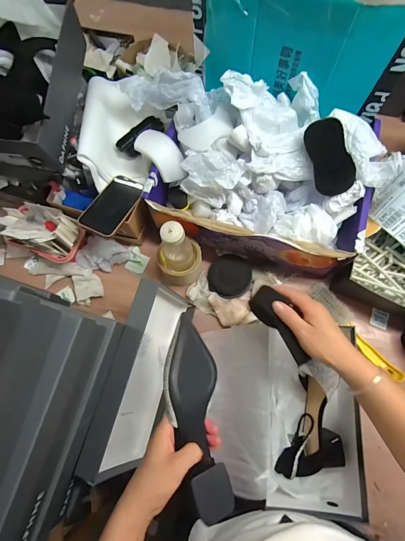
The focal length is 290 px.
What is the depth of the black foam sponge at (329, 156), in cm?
50.0
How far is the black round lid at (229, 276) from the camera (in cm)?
62.6
